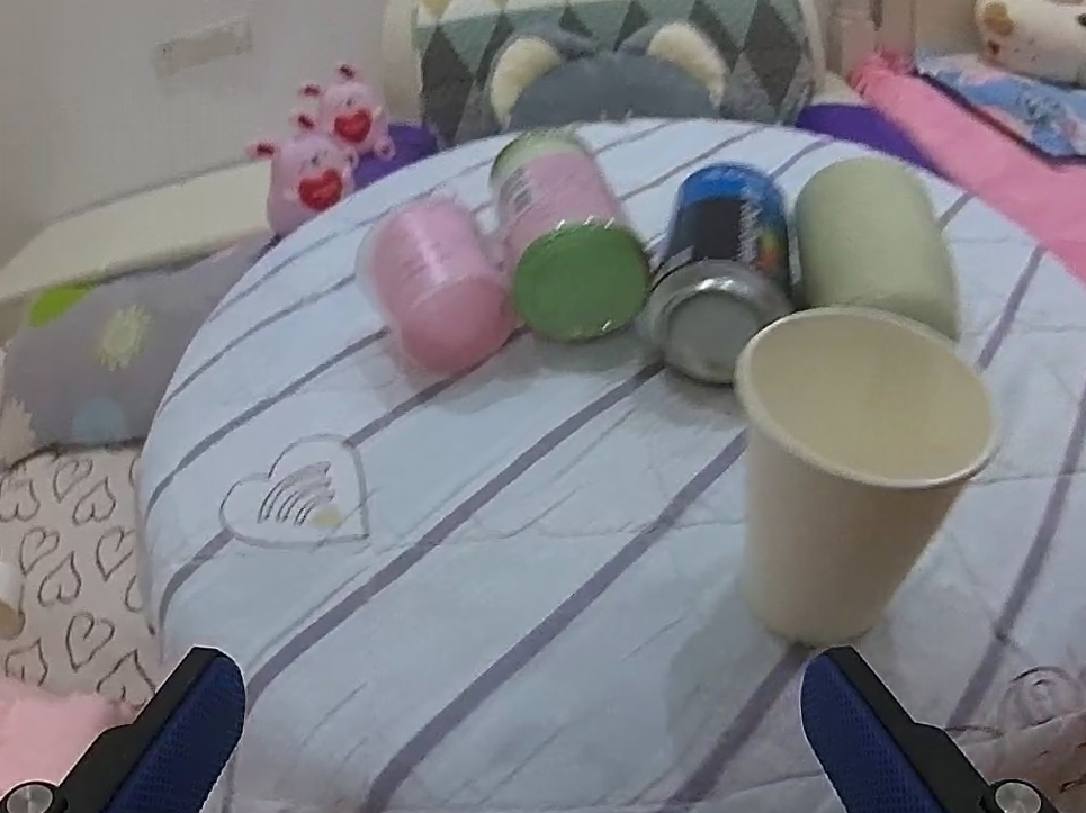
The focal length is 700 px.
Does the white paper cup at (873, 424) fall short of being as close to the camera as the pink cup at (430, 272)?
No
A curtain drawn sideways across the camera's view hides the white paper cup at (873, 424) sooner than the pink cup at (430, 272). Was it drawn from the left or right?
Right
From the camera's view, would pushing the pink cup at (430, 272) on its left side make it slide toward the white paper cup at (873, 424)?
Yes
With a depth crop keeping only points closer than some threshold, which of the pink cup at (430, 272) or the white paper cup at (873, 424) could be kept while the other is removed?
The white paper cup
